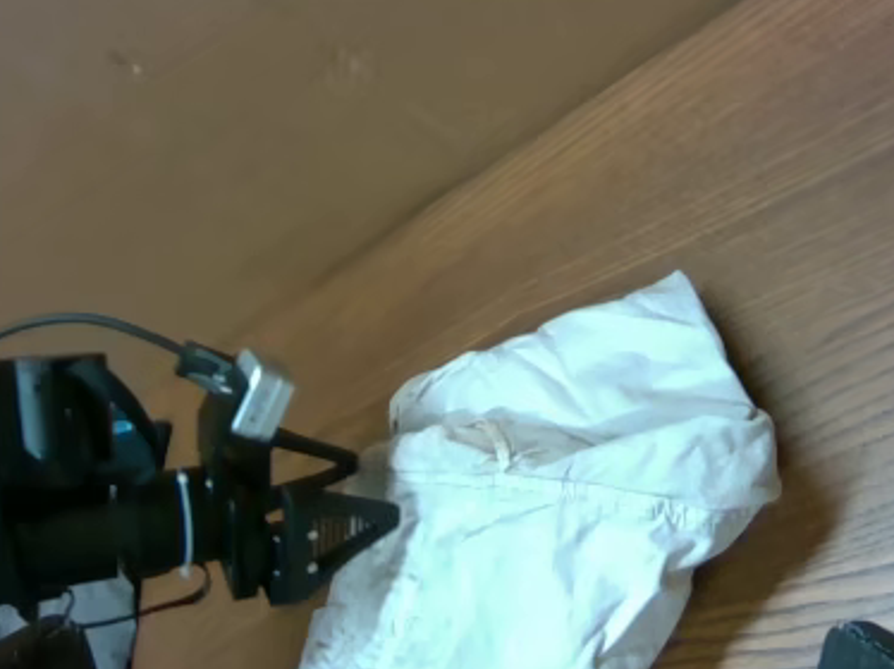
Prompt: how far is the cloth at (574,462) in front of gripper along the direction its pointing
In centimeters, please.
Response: 25.1

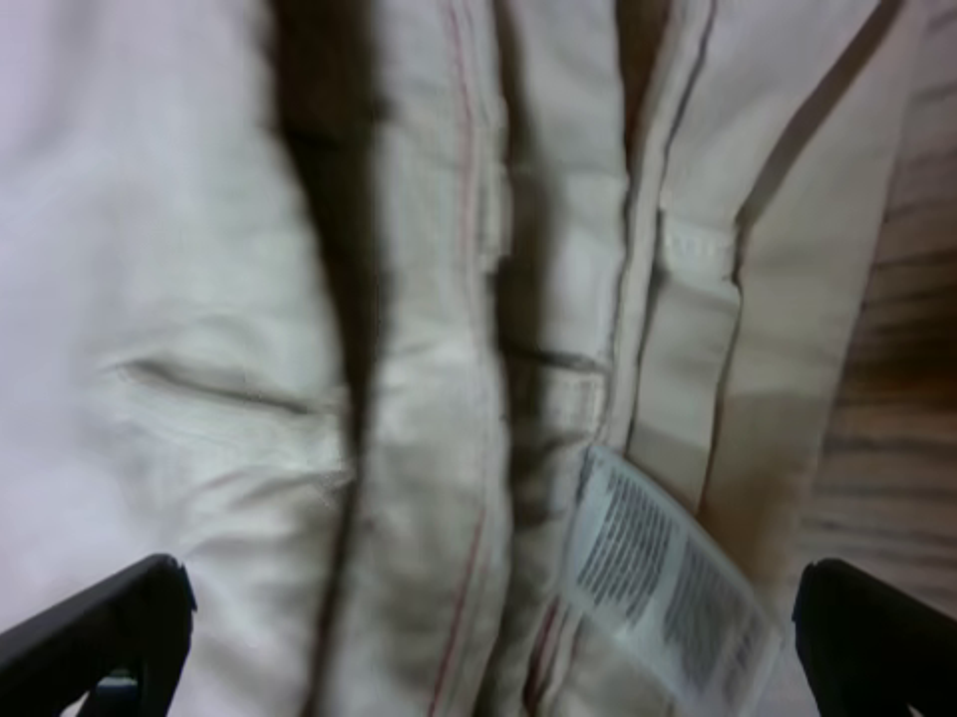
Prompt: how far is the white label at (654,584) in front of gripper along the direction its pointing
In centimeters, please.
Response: 3.2

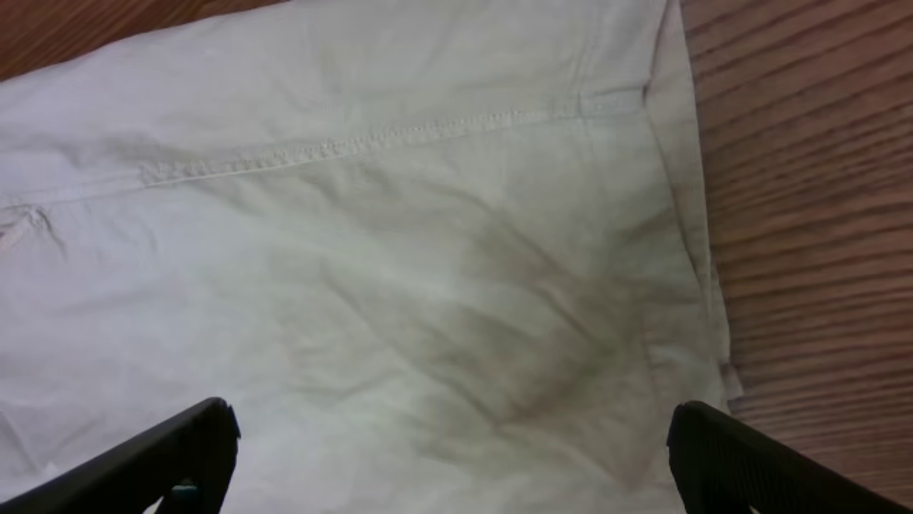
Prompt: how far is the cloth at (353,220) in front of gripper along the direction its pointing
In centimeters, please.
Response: 17.2

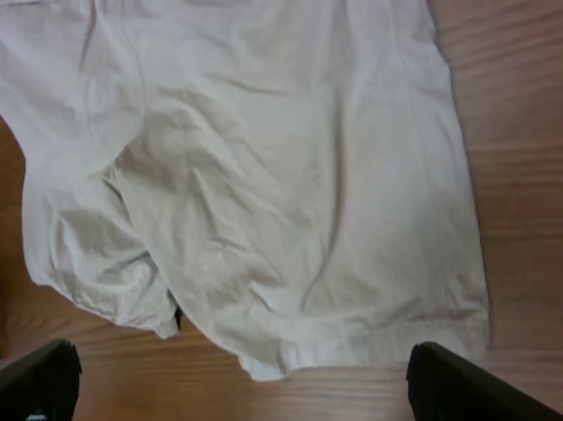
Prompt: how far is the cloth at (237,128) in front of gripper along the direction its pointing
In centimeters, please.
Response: 32.2

